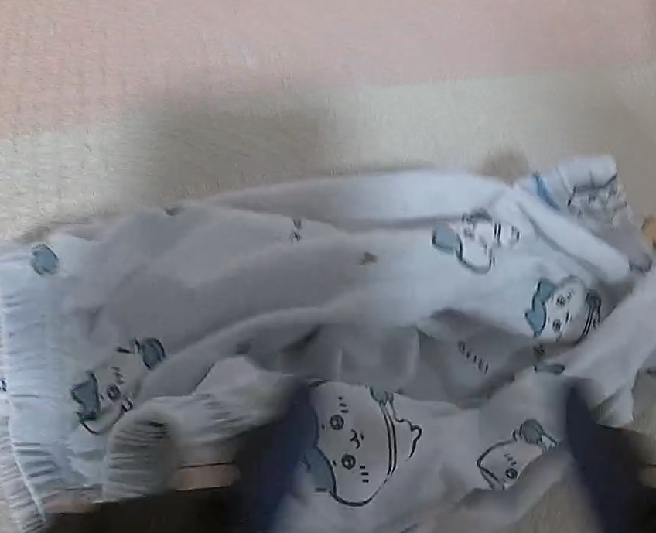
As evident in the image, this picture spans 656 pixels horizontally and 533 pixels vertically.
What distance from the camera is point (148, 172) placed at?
0.630 ft

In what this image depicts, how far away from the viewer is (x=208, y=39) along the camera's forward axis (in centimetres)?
23.0

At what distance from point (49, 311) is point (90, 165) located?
0.211ft

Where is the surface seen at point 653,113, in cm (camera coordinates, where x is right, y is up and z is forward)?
(35.0, 17.1, 41.0)

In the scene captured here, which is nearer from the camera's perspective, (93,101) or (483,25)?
(93,101)

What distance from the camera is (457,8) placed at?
339mm

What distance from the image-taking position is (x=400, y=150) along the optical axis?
0.836ft

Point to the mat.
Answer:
[365, 56]

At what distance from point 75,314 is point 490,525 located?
18.2 centimetres

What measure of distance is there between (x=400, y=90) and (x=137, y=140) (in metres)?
0.16

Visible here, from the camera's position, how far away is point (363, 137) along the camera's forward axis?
0.817ft

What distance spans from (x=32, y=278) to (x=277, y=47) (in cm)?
17.8

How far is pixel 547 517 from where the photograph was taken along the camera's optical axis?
195 millimetres

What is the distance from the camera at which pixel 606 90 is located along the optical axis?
1.283 feet

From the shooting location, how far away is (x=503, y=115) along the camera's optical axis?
30.5cm

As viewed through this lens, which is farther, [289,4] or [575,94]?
[575,94]

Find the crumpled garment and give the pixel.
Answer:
[334,343]

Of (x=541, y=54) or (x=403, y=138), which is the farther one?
(x=541, y=54)

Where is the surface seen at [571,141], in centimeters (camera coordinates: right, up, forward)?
(18.6, 9.8, 32.3)
